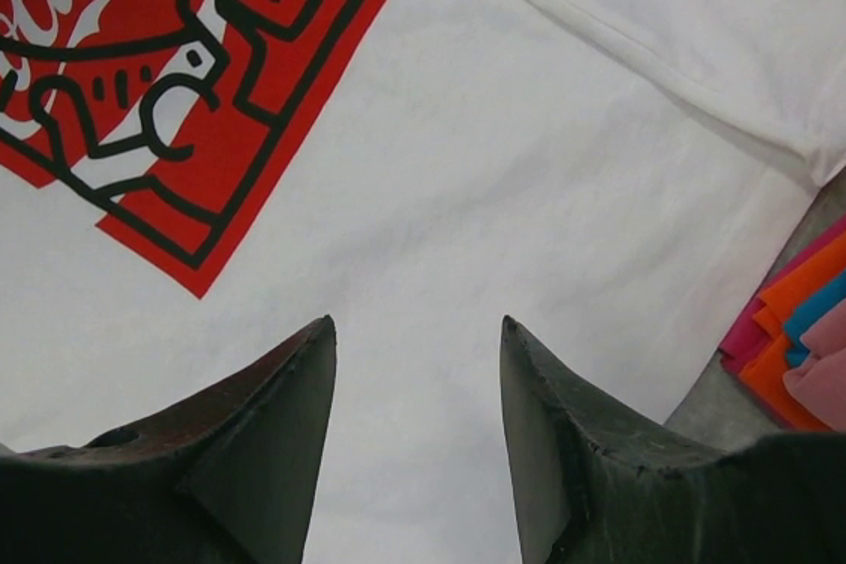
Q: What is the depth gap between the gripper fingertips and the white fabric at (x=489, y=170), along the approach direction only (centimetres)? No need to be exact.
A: Roughly 13 cm.
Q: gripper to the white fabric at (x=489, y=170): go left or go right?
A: Right.
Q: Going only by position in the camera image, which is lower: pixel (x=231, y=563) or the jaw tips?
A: Pixel (x=231, y=563).
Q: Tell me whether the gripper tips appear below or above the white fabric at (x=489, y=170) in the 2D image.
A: Below.
